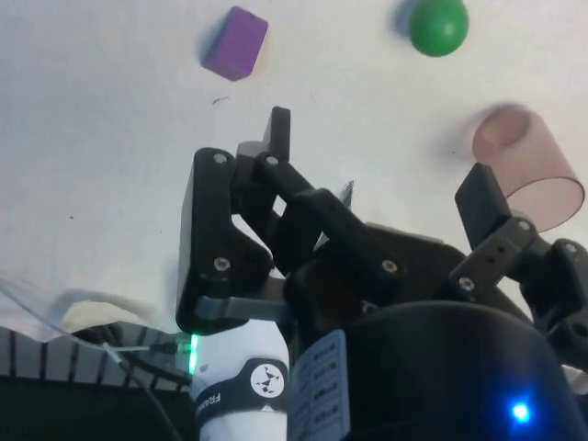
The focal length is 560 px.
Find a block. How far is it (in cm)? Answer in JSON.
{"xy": [231, 57], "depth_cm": 40.8}
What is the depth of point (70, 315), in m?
0.648
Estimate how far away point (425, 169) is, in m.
0.542
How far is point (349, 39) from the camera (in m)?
0.433
